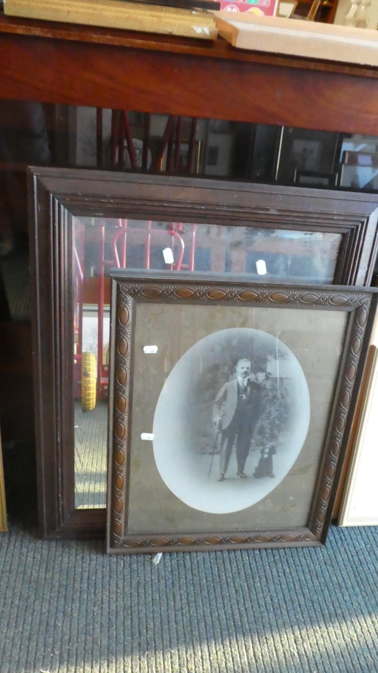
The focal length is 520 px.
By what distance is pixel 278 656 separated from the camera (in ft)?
2.50

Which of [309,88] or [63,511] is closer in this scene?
[309,88]

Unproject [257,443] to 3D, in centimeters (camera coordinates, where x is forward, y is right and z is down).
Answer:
(87, 11, 18)

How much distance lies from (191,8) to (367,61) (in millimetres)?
238

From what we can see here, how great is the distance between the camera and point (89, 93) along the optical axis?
650mm

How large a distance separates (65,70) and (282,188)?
0.33 m

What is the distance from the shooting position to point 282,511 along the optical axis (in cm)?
92

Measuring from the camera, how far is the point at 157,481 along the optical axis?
86cm

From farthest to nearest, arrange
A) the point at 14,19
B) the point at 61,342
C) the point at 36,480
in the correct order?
1. the point at 36,480
2. the point at 61,342
3. the point at 14,19

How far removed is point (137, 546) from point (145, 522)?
5 cm

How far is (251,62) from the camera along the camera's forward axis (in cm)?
65

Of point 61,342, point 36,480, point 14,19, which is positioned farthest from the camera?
point 36,480

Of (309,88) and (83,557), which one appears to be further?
(83,557)

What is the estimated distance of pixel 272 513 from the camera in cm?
91

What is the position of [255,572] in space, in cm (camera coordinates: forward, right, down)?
(88, 11, 40)

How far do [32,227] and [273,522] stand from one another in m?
0.64

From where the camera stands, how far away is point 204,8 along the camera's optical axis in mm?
711

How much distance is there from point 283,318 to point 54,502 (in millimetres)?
491

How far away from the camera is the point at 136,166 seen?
2.93 feet

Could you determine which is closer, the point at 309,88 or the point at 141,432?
the point at 309,88

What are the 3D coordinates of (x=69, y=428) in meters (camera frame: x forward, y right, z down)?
(0.84, -0.20, 0.15)

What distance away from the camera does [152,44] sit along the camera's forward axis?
625 millimetres

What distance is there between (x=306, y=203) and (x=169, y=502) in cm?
53
